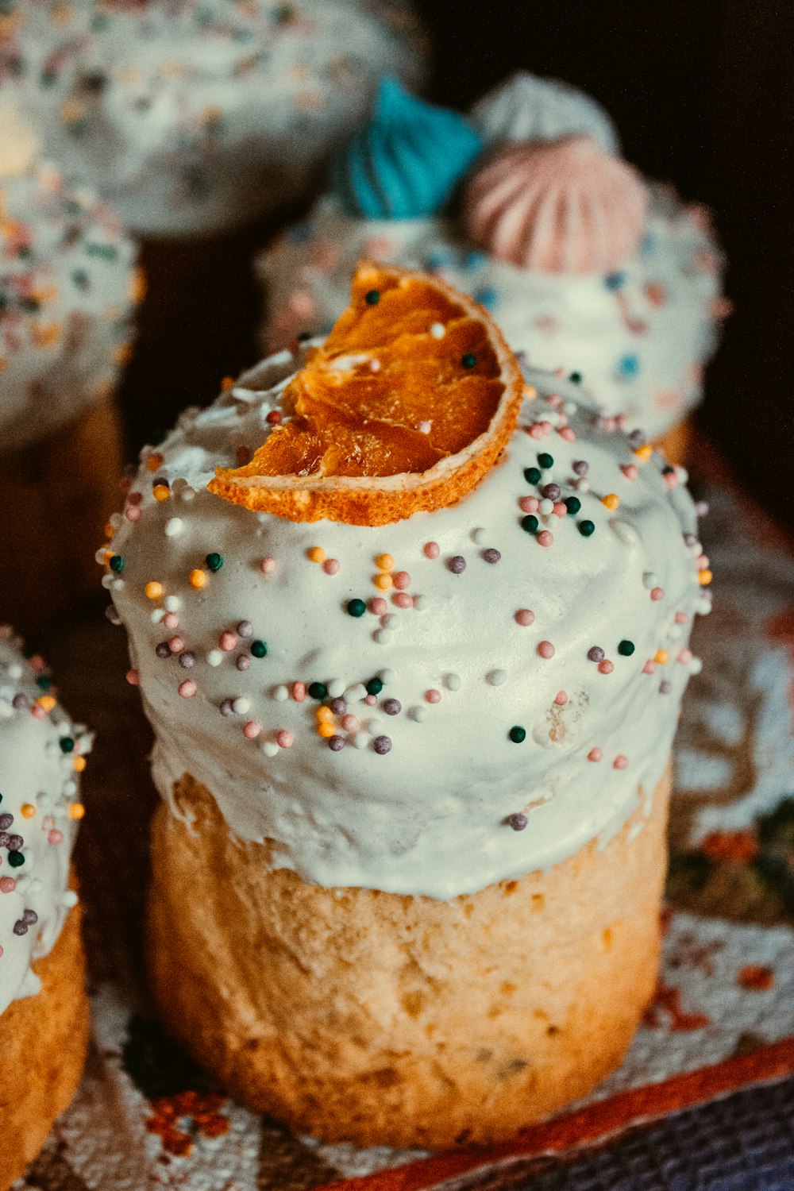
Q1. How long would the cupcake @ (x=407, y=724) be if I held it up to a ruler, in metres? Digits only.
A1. 0.105

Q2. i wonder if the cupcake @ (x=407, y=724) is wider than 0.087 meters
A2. no

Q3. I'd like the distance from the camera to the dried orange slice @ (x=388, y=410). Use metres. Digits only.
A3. 0.226

